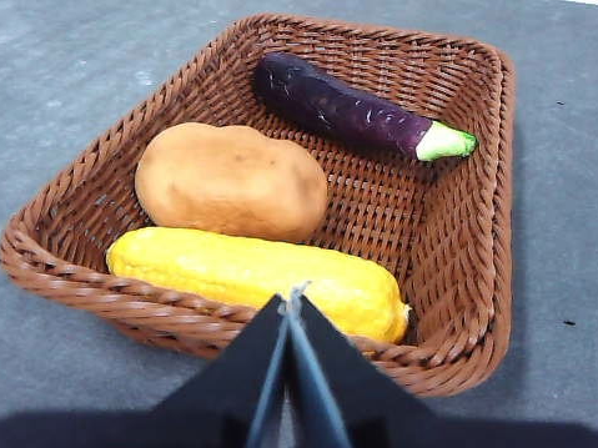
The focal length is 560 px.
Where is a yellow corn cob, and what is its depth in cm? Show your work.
Location: (261, 275)
Edge pixels: (121, 237), (409, 309)
Size in the image = sqrt((409 - 121)^2 + (309 - 237)^2) = 297 px
Physical size ≈ 12.5 cm
Depth = focal length * physical size / size in the image = 560 * 12.5 / 297 = 23.6 cm
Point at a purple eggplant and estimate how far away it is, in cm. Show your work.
Location: (342, 109)
Edge pixels: (347, 148), (371, 94)
Size in the image = sqrt((371 - 347)^2 + (148 - 94)^2) = 59 px
Physical size ≈ 3.6 cm
Depth = focal length * physical size / size in the image = 560 * 3.6 / 59 = 34.2 cm
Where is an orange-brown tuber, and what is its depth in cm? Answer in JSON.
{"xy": [230, 181], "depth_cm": 24.5}
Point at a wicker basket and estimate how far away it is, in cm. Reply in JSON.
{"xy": [473, 212], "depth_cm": 24.6}
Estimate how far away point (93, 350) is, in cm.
24.8
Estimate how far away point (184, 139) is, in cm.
26.0
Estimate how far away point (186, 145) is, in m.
0.257
